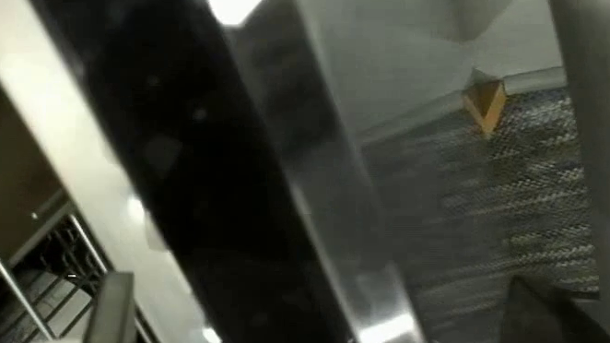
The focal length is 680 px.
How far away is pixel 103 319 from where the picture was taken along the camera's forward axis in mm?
125

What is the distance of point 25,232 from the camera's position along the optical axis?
1.117ft

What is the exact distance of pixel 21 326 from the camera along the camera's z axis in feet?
1.718

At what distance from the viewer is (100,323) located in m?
0.124

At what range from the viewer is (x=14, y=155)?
0.348 m

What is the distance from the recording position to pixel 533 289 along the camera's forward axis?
0.156 metres

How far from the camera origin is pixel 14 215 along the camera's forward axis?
1.115 ft

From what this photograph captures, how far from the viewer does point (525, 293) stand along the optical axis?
15.9 centimetres

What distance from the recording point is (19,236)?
0.339 m
